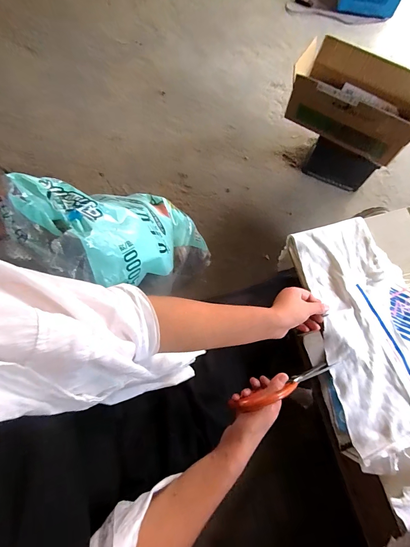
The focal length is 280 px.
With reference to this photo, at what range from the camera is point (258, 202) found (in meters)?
1.092

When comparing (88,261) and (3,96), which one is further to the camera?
(3,96)

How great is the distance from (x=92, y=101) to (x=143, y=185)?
566 mm

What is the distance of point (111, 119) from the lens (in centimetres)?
132.1

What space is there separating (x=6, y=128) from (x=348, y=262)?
1.538 metres

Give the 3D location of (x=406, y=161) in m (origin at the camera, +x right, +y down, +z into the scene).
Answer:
(0.773, -0.426, 1.091)

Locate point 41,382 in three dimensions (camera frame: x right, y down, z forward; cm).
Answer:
(-13.2, 8.9, 23.1)

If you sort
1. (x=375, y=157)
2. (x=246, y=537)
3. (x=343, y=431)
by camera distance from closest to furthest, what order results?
1. (x=246, y=537)
2. (x=343, y=431)
3. (x=375, y=157)

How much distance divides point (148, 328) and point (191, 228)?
0.585 metres

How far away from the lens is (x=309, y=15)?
1324 millimetres

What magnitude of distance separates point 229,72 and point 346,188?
2.362ft

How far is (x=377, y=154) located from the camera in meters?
0.889

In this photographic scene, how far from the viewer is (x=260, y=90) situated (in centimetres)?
121.9

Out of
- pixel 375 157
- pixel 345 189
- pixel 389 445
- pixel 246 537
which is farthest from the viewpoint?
pixel 345 189

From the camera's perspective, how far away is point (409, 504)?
1.384 feet

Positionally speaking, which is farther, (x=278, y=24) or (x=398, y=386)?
(x=278, y=24)

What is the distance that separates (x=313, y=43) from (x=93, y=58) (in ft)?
3.449

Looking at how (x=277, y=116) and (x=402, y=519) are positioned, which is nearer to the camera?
(x=402, y=519)

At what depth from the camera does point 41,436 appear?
1.234 ft

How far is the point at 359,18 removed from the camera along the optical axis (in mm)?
1287

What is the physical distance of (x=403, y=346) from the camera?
503mm

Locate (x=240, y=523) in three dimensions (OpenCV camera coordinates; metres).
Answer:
(0.090, 0.633, 0.708)

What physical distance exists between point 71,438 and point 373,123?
1025 mm
